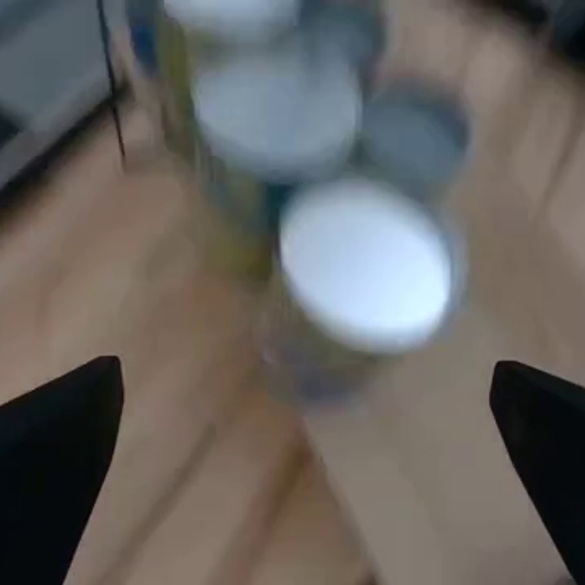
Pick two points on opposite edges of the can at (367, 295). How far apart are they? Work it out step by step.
Actual size ≈ 6.0 cm
Opposite edges: (275, 276), (452, 313)
Size in the image = √((452 - 275)² + (313 - 276)²) = 181 px
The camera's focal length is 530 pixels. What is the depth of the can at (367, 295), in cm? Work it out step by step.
Depth = focal length × actual size / size in the image = 530 × 6.0 / 181 = 17.6 cm
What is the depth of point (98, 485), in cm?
9.4
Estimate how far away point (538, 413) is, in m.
0.092
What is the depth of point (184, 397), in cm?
39.3
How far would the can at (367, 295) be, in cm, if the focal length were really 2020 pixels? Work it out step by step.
Depth = focal length × actual size / size in the image = 2020 × 6.0 / 181 = 67.0 cm
